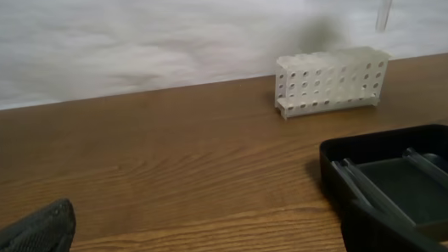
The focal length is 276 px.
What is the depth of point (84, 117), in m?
0.537
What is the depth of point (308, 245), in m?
0.266
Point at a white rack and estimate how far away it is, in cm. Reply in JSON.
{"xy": [331, 81], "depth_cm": 46.6}
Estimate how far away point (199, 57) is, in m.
0.609
